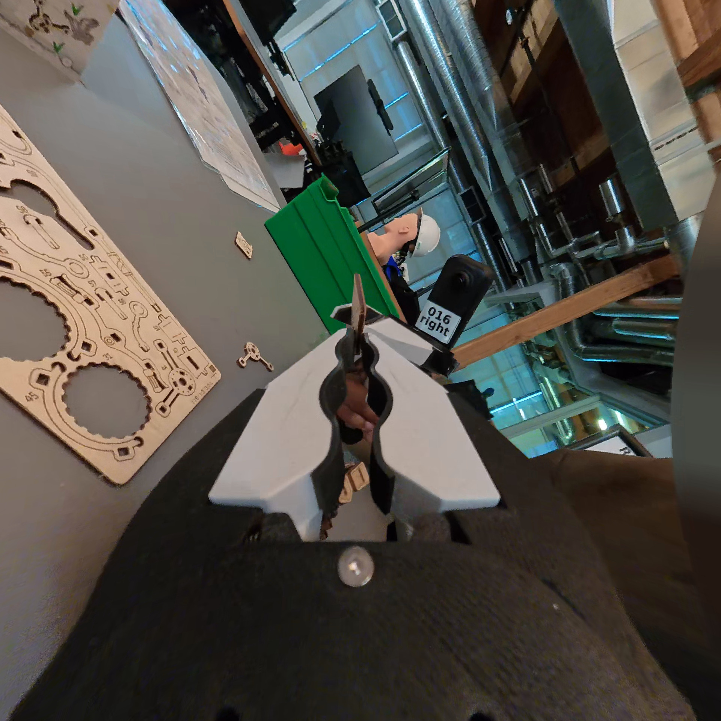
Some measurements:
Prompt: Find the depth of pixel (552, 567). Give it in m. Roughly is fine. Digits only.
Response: 0.05

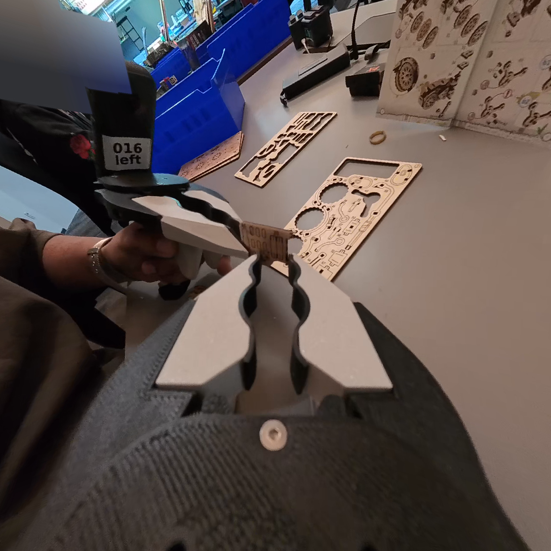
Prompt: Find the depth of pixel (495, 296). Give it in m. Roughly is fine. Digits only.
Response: 0.14

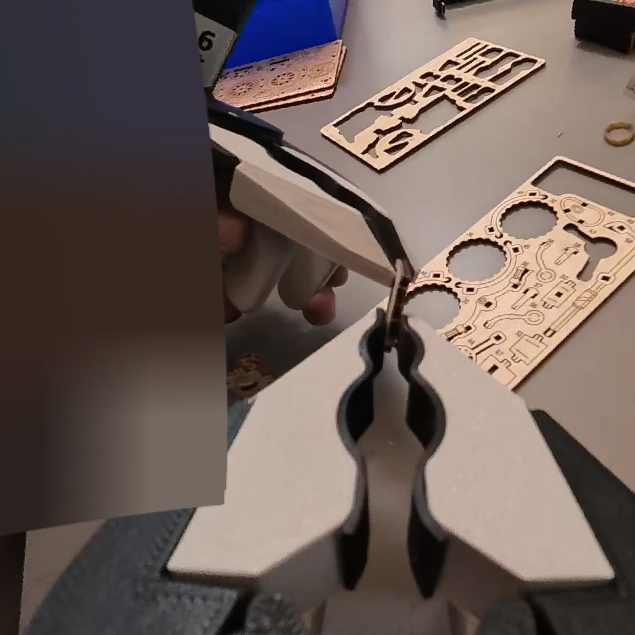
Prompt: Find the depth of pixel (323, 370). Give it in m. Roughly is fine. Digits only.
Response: 0.11

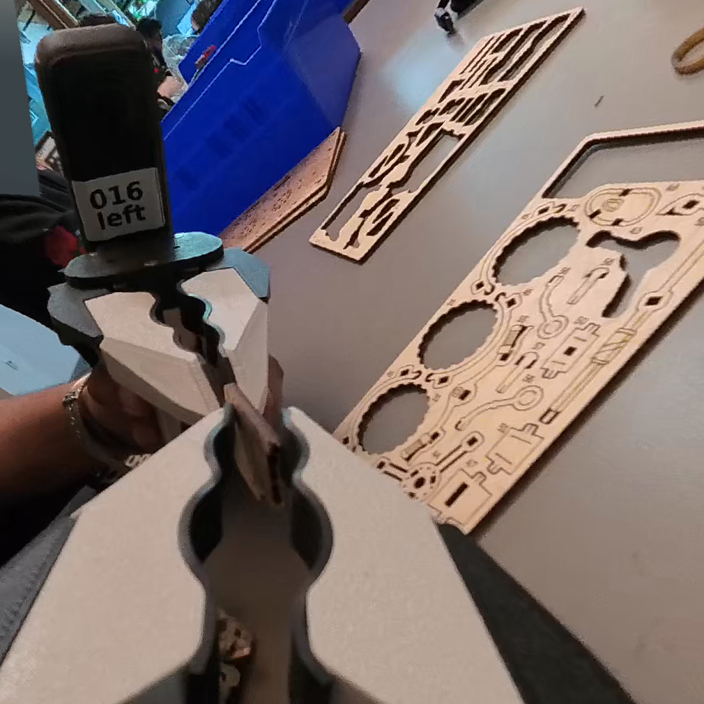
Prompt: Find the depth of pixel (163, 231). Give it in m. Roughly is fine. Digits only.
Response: 0.28

